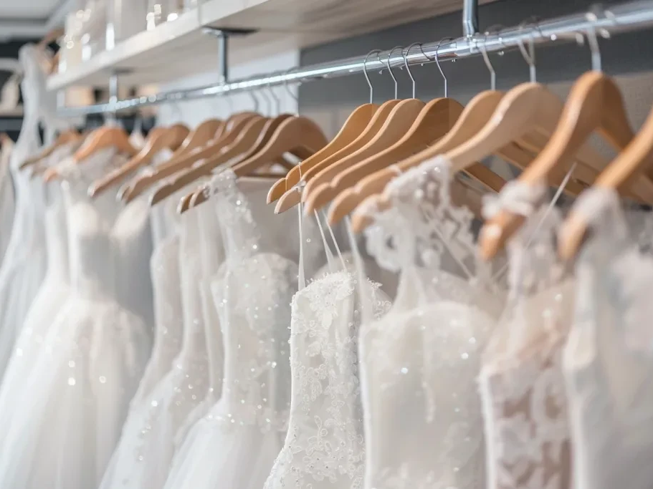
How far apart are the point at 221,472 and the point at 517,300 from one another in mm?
685

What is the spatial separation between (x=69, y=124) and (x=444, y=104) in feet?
6.12

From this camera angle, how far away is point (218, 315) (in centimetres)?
124

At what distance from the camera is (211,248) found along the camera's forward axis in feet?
4.29

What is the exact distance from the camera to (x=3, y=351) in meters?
2.10

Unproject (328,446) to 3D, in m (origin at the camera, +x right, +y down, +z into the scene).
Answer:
(0.00, 0.25, 1.00)

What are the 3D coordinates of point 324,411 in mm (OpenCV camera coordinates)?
(-3, 211, 1006)

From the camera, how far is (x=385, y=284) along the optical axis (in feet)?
3.57

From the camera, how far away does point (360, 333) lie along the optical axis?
0.79 meters

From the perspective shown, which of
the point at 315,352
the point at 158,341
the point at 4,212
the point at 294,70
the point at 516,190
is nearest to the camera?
the point at 516,190

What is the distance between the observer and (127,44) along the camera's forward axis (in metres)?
1.76

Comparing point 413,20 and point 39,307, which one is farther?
point 39,307

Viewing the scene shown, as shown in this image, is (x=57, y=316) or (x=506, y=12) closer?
(x=506, y=12)

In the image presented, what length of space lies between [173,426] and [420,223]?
2.62ft

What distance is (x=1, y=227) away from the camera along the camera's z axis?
2.99 m

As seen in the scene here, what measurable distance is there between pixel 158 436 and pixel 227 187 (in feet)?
1.59

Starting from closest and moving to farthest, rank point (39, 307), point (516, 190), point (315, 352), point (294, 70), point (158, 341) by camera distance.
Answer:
point (516, 190), point (315, 352), point (294, 70), point (158, 341), point (39, 307)

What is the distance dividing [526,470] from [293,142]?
0.64 m

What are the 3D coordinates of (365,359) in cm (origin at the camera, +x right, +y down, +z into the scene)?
(4, 11, 78)

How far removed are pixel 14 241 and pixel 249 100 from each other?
2.41ft

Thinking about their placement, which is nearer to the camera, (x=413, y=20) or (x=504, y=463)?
(x=504, y=463)

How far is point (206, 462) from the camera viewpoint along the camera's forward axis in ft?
3.94

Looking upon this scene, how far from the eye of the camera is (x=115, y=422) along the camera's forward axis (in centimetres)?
160
